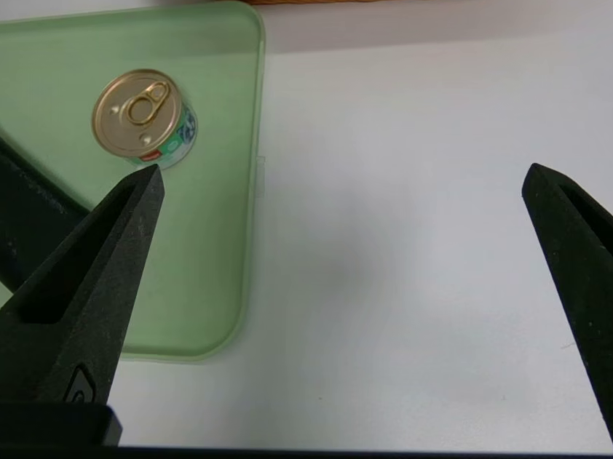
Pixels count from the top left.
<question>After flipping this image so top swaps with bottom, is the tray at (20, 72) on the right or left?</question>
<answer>left</answer>
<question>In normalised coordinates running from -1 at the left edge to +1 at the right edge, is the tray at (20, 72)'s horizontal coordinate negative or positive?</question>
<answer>negative</answer>
